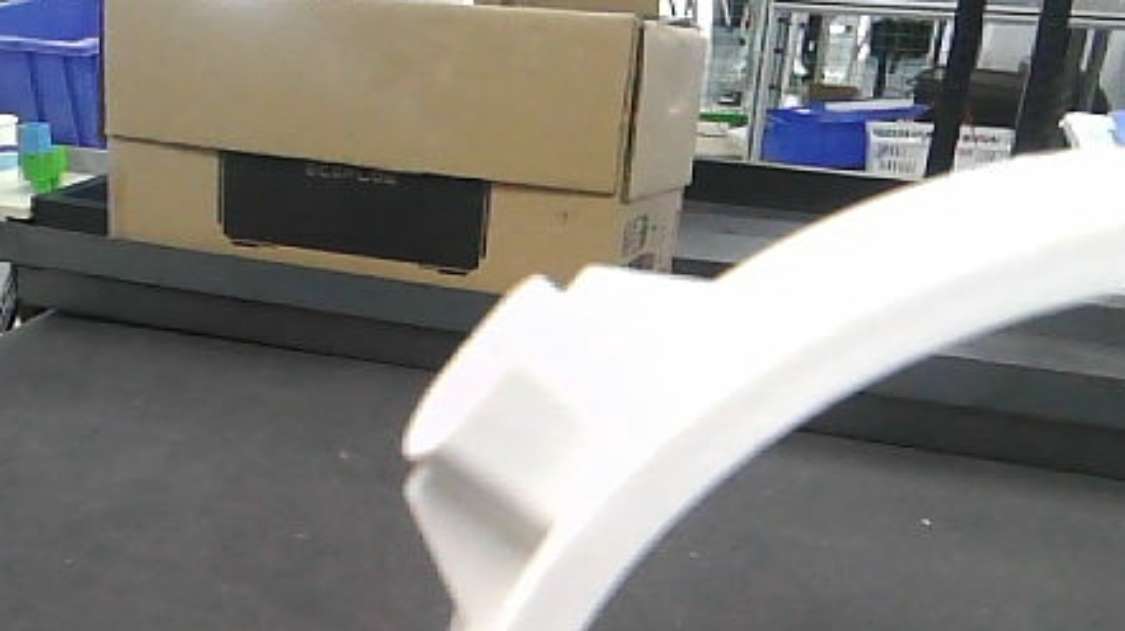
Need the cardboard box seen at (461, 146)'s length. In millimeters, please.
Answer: 505 millimeters, roughly.
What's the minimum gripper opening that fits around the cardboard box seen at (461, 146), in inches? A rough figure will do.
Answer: Something like 8 inches.
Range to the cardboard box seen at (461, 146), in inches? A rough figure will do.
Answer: I'd estimate 39 inches.
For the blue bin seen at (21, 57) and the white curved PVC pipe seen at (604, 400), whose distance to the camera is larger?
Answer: The blue bin lies farther out.
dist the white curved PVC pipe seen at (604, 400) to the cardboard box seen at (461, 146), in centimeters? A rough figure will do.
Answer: 92 centimeters
